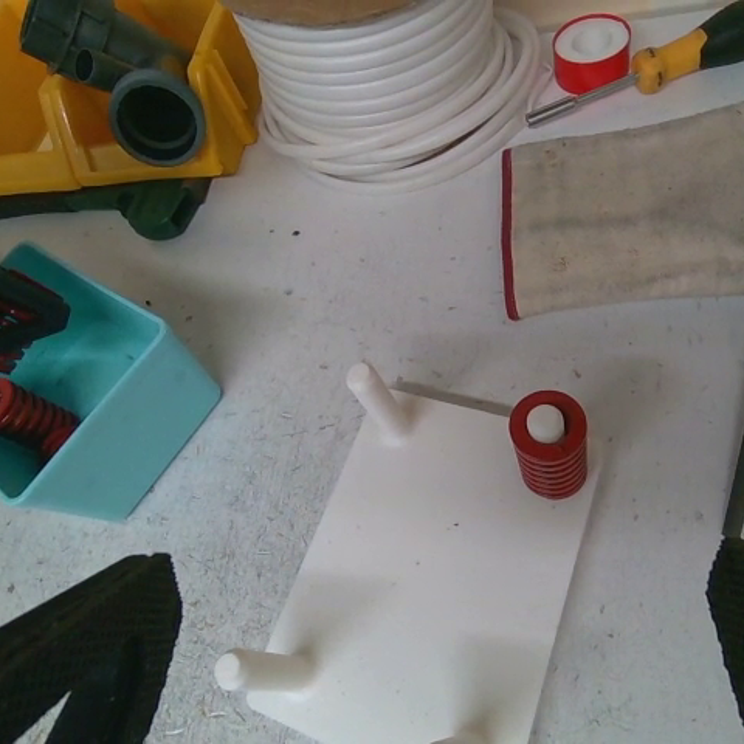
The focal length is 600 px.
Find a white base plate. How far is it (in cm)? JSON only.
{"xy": [425, 603], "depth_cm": 26.3}
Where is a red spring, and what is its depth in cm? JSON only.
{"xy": [2, 409], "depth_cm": 31.3}
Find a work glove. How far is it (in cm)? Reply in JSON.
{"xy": [664, 210], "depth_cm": 32.4}
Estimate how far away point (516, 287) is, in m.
0.328
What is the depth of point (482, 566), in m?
0.265
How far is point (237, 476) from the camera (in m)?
0.330
